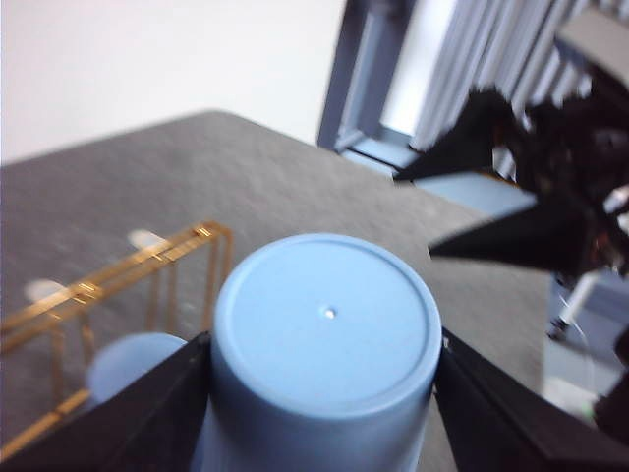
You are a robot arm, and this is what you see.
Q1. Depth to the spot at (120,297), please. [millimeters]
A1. Roughly 484 mm.

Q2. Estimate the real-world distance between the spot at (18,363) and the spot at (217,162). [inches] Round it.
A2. Roughly 19 in.

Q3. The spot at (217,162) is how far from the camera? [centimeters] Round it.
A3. Roughly 80 cm.

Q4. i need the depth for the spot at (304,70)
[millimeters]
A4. Roughly 1389 mm.

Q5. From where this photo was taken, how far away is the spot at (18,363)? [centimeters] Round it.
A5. Roughly 39 cm.

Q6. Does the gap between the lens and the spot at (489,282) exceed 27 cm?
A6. Yes.

